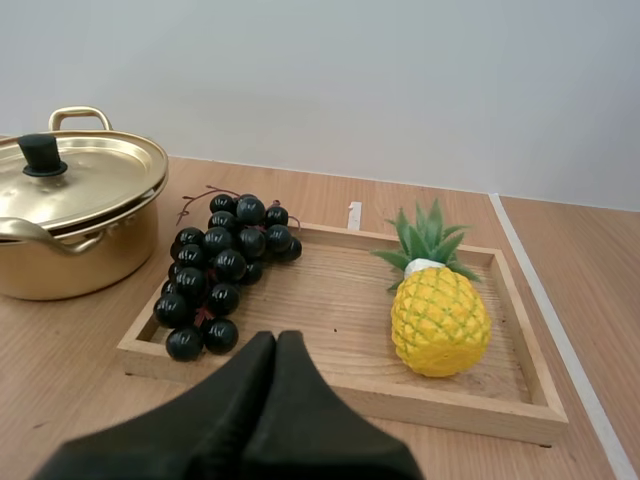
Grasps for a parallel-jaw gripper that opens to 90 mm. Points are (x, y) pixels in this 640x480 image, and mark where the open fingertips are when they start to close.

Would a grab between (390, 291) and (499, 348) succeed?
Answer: Yes

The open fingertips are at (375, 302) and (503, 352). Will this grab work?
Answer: Yes

